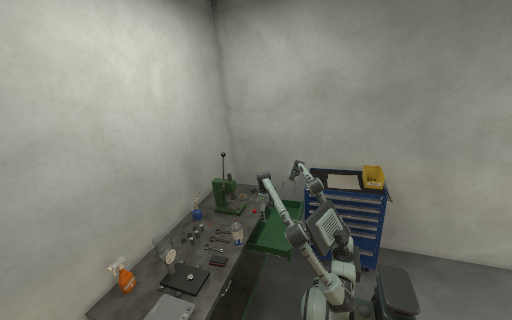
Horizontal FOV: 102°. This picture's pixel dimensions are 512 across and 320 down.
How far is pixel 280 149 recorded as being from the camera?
2.402 metres

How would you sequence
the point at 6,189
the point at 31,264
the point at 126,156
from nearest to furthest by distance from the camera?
the point at 6,189, the point at 31,264, the point at 126,156

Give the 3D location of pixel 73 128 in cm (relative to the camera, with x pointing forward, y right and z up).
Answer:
(103.7, -90.7, 15.7)

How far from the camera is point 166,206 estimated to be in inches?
64.54

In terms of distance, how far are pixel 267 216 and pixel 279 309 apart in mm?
839

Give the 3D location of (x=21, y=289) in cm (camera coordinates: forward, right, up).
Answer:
(88.9, -100.0, -55.2)

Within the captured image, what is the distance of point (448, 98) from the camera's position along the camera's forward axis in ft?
5.600

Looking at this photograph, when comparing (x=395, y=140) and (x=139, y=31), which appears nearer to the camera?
(x=139, y=31)

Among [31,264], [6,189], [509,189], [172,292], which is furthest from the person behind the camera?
[509,189]

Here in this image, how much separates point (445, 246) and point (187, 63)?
10.220 feet

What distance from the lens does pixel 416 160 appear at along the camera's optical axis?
196.2cm

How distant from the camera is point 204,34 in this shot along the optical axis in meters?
1.986

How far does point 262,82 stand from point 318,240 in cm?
168.8

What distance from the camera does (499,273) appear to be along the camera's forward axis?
79.41 inches

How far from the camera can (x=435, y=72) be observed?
5.488ft

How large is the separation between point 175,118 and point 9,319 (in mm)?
1341

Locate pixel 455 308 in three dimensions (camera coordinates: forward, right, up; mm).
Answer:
(1776, 1698, -1264)

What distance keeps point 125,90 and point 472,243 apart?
330.3cm

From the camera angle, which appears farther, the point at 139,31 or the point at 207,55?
the point at 207,55

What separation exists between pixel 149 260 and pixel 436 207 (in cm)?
259.6

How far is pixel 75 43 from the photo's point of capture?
1.027 metres

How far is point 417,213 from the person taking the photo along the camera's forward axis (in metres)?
2.145
